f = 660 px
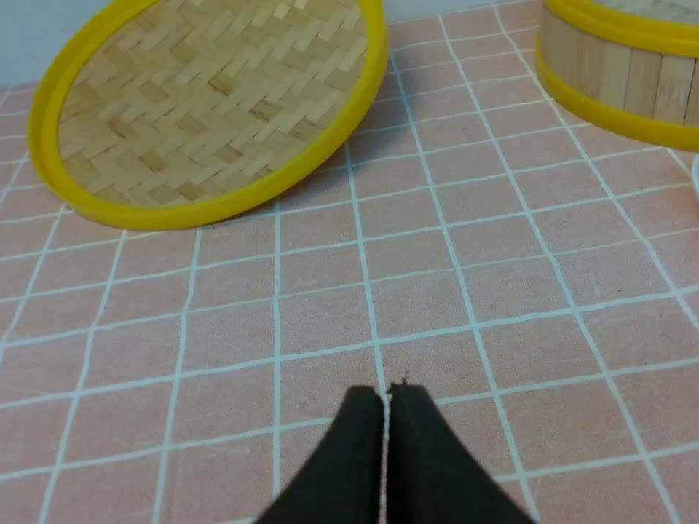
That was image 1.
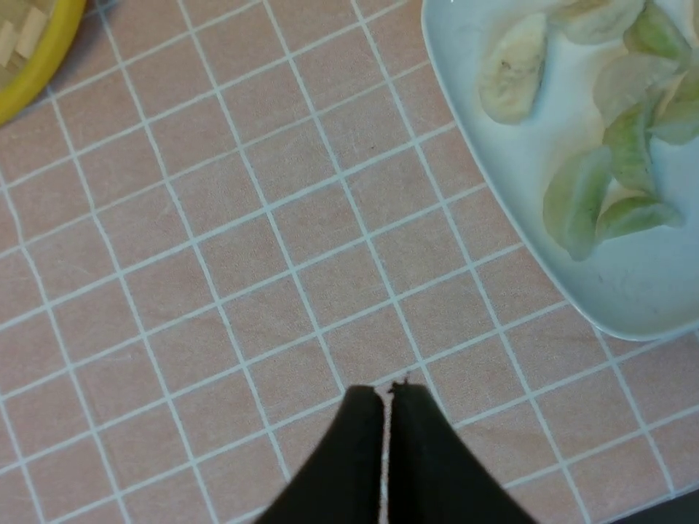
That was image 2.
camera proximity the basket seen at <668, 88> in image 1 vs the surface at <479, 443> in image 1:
the surface at <479, 443> in image 1
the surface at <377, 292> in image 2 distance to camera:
0.374 m
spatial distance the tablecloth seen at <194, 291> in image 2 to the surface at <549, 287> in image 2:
0.204 m
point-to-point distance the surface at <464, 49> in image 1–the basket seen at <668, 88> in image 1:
0.196 m
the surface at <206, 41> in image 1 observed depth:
0.501 m
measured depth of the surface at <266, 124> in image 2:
0.392 m
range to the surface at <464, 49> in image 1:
0.529 m
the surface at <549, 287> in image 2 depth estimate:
0.363 m
